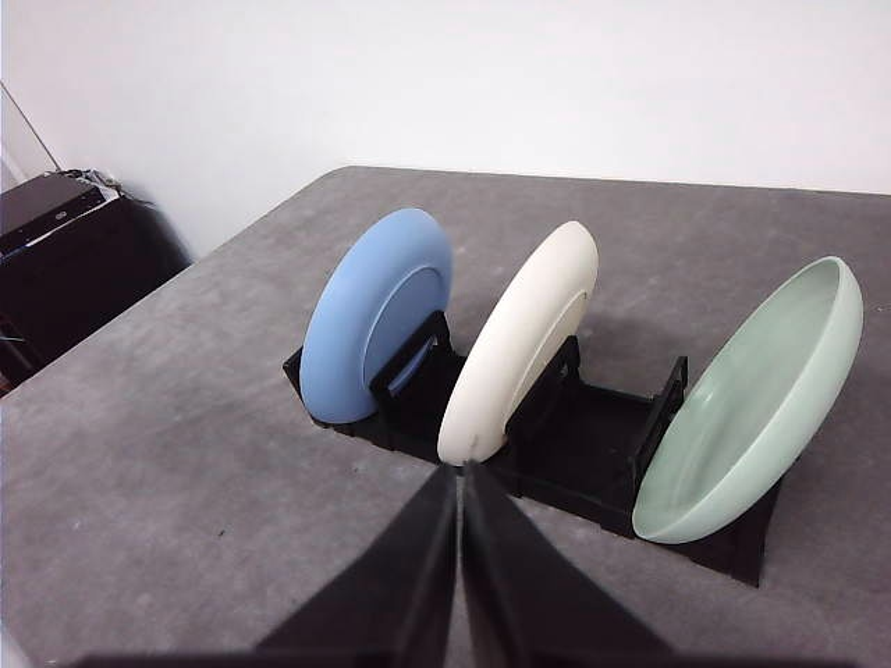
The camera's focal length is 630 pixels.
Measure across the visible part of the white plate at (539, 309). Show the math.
True size ≈ 17.6 cm
Opposite edges: (444, 459), (589, 235)
Apparent size = √((589 − 444)² + (459 − 235)²) = 267 px
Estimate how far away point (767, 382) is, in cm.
41.5
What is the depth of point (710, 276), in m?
0.628
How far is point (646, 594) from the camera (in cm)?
40.2
